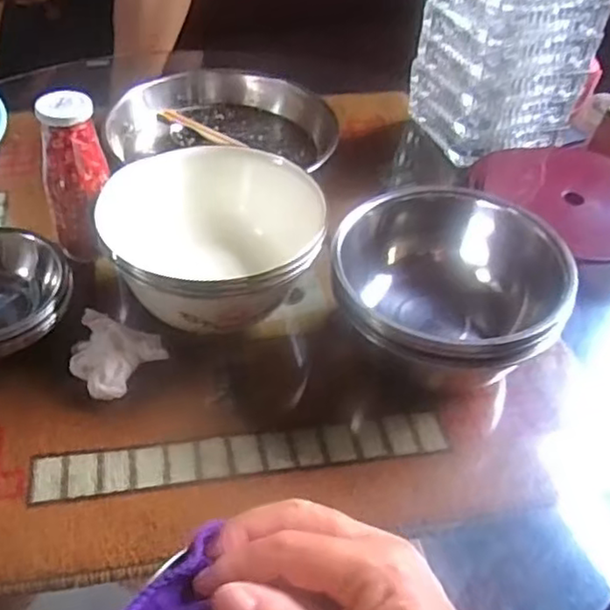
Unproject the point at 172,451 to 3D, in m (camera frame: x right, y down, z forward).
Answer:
(-0.110, 0.122, 0.531)

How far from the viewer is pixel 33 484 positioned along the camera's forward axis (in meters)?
0.489

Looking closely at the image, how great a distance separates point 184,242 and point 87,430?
0.203 m

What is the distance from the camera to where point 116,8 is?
1131mm

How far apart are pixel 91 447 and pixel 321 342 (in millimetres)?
252

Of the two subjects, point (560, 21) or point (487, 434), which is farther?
point (560, 21)

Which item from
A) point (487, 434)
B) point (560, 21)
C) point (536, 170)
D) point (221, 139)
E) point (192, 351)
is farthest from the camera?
point (536, 170)

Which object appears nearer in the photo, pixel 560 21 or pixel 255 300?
pixel 255 300

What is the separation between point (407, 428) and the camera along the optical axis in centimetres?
56.2

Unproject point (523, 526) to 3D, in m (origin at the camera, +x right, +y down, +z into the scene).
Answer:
(0.162, 0.167, 0.504)

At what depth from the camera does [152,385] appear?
58.7 centimetres

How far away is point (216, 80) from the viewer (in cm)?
83.9

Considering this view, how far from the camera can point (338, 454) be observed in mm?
540

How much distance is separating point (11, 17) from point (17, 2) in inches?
1.05

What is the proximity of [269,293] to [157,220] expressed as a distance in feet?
0.448

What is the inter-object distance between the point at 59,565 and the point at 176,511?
0.299ft

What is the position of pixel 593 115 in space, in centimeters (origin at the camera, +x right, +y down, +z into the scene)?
(47.6, -31.1, 117.6)

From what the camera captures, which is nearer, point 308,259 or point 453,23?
point 308,259

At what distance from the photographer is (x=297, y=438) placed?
55.5cm

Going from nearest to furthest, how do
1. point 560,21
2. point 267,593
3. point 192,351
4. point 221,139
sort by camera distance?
point 267,593, point 192,351, point 560,21, point 221,139

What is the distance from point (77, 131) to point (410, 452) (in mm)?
404

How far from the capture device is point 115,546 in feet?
1.509

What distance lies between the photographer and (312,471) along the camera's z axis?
1.728ft
